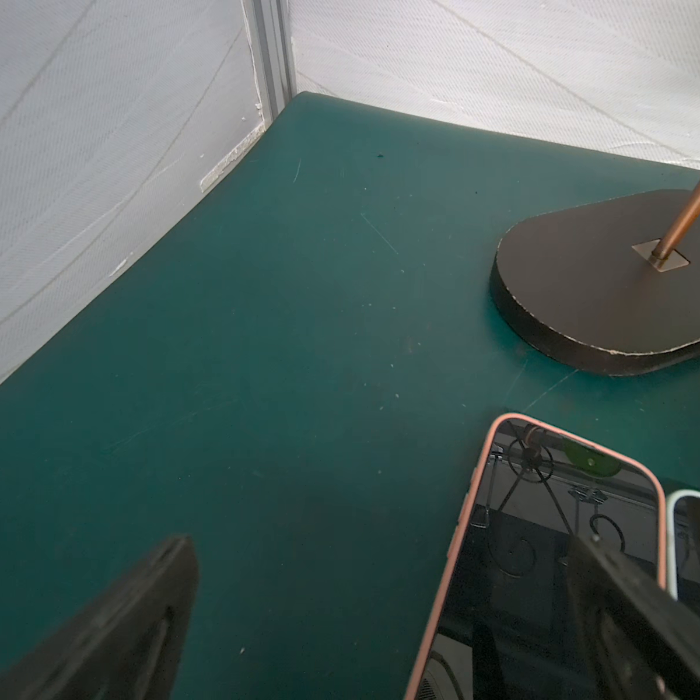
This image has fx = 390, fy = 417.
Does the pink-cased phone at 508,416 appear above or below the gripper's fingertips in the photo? The pink-cased phone at 508,416 appears above the gripper's fingertips in the photo.
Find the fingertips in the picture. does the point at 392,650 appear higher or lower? The point at 392,650 is lower in the picture.
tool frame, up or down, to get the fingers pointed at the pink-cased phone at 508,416 In the gripper's own frame, pointing straight at the pink-cased phone at 508,416 requires the gripper to move down.
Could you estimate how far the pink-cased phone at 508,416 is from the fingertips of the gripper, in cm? From the fingertips, the distance to the pink-cased phone at 508,416 comes to 11.1cm.
